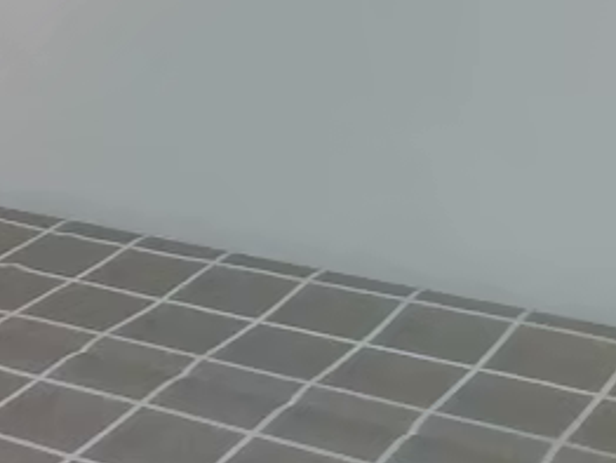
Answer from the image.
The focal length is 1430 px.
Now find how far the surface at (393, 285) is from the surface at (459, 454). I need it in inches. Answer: 5.5
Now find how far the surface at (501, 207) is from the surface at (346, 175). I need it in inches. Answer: 2.7
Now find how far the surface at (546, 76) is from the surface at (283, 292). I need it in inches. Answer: 5.6
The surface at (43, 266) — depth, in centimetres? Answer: 62.6
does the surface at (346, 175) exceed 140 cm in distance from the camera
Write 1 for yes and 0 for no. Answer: 0
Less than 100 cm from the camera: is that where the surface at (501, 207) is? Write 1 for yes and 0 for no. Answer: 1
